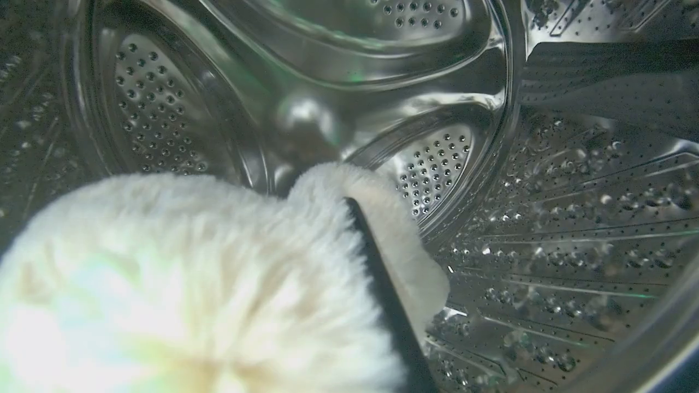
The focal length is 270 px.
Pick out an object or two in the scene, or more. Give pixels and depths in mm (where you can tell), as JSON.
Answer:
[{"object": "fluffy beige plush toy", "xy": [186, 273]}, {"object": "shiny perforated steel drum", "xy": [464, 158], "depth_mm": 378}]

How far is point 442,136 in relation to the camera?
0.370 meters

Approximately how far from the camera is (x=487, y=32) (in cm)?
31.1

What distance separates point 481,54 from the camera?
1.062ft

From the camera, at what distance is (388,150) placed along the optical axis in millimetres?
369

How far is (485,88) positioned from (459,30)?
0.082 m

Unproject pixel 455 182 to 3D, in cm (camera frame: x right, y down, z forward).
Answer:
(16.2, -1.0, 38.5)

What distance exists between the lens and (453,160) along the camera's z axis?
0.378m

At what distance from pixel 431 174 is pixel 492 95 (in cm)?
13.0

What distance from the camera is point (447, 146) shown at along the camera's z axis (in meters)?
0.374

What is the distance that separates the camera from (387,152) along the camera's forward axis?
369mm

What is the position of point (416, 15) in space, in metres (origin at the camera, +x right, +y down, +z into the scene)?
(0.083, -0.199, 0.298)

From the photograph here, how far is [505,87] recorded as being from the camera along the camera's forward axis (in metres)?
0.339
